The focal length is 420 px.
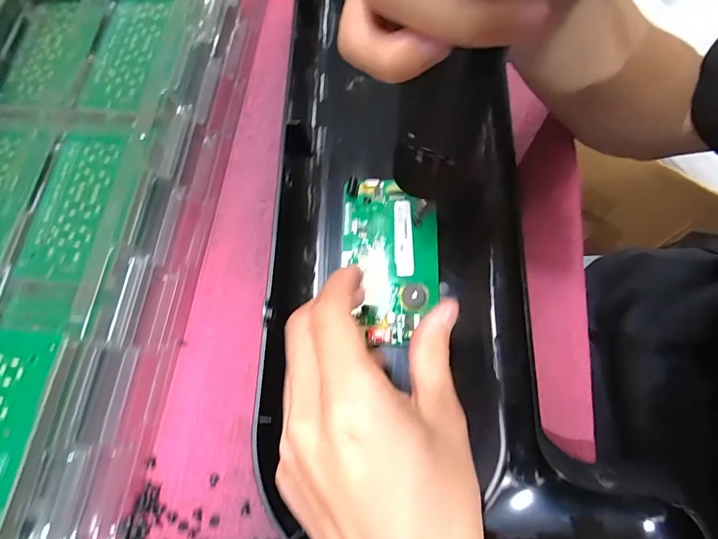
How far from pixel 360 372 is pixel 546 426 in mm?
137

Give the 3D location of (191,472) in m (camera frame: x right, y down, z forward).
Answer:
(-0.096, 0.117, 0.239)

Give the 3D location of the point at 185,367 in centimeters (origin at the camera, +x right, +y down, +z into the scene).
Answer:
(-10.7, 6.1, 25.8)

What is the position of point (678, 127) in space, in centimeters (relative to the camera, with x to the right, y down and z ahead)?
(22.3, -9.9, 29.0)

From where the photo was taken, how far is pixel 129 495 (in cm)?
23.8

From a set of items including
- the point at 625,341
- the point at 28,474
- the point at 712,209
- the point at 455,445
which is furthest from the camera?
the point at 712,209

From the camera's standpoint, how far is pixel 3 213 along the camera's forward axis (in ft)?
0.85

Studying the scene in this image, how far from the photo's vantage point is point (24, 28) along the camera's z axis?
1.004ft

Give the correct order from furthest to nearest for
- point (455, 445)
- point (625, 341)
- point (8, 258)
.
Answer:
point (625, 341), point (8, 258), point (455, 445)

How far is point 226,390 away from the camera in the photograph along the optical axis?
253 mm

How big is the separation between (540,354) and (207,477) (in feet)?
0.67

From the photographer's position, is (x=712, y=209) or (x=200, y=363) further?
(x=712, y=209)

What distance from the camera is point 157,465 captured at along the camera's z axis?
9.52 inches

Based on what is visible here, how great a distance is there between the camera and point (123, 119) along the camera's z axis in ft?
0.88

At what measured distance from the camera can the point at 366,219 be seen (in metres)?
0.27

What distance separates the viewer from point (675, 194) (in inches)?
21.96

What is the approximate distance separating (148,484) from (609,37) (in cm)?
33.7

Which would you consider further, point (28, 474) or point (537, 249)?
point (537, 249)

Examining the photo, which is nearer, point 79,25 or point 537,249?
point 537,249

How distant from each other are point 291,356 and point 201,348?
0.367 ft

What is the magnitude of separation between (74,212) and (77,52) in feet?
0.42

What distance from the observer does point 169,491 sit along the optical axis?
0.779ft
